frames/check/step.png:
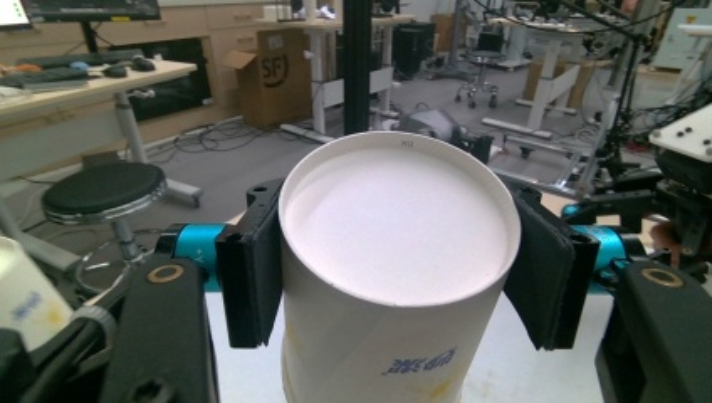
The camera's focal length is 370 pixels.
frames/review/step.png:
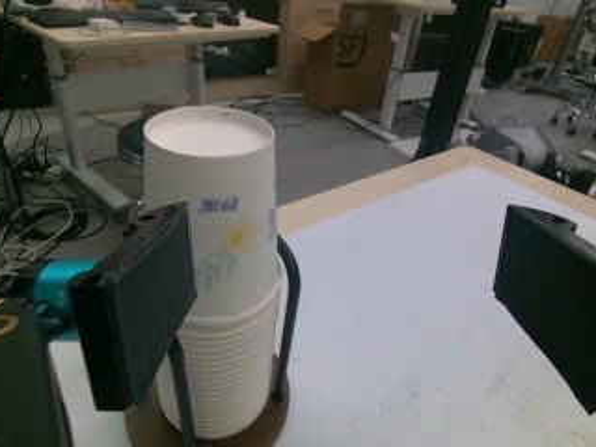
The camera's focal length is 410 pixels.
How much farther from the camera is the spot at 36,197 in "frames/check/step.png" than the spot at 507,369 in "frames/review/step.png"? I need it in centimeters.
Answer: 152 cm
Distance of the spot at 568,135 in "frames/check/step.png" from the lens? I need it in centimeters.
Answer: 262 cm
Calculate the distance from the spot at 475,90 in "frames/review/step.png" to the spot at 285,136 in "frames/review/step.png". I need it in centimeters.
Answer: 133 cm
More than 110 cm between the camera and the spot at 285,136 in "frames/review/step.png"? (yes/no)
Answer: yes
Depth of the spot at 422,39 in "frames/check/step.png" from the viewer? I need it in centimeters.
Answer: 429 cm
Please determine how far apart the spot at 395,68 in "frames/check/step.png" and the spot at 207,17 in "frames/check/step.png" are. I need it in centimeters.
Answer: 226 cm
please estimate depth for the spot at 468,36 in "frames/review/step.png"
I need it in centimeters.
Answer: 125 cm
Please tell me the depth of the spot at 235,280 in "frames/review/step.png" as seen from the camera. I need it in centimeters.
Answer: 18 cm
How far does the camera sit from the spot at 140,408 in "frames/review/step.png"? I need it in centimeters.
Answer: 26 cm
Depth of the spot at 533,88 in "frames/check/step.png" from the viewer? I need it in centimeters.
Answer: 321 cm
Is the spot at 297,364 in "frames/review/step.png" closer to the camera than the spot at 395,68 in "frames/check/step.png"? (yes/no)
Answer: yes
